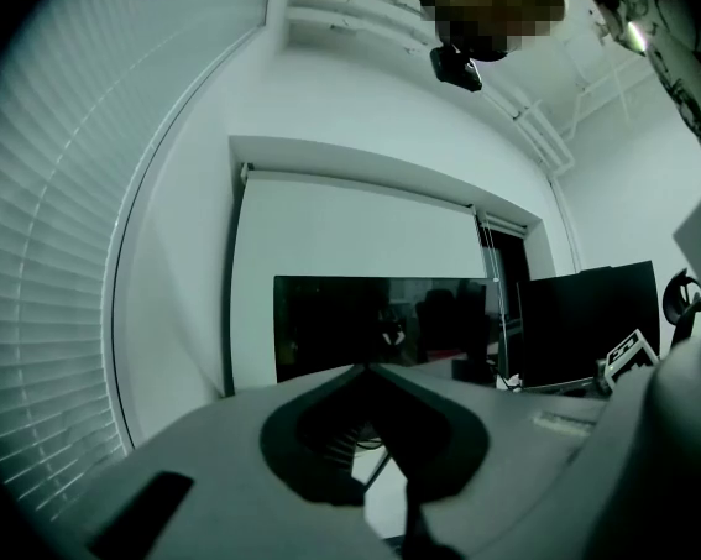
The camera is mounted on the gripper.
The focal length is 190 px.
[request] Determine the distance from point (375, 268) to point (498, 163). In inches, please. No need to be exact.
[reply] The actual distance between point (375, 268) and point (498, 163) is close to 53 inches.
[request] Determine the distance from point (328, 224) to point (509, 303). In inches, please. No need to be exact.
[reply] The actual distance between point (328, 224) and point (509, 303) is close to 66 inches.
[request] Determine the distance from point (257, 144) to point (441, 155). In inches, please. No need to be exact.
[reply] The actual distance between point (257, 144) and point (441, 155) is close to 35 inches.
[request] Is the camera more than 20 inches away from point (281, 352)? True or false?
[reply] False.
